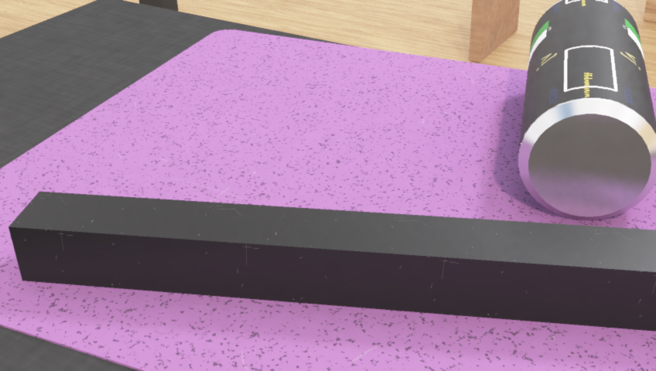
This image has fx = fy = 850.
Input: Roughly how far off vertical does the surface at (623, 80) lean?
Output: 66 degrees
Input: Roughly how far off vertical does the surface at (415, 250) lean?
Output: 90 degrees
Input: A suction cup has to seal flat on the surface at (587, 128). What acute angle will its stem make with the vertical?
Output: 90 degrees
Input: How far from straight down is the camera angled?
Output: 59 degrees
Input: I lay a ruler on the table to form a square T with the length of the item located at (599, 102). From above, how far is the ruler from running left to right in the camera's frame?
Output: 15 degrees
